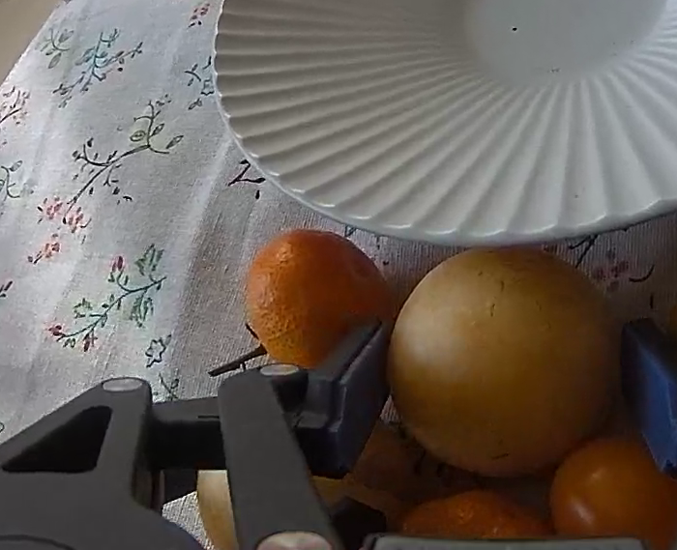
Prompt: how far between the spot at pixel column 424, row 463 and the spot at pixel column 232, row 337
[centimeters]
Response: Somewhere around 7.4 cm.

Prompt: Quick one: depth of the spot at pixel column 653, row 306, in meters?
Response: Approximately 0.153 m.

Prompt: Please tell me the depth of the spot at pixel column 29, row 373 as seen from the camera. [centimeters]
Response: That's 24.0 cm.

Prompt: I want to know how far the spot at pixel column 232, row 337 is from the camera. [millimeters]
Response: I'd say 207 mm.

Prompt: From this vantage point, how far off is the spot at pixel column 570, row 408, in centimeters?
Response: 13.3 cm.

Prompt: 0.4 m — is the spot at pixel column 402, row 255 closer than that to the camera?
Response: Yes

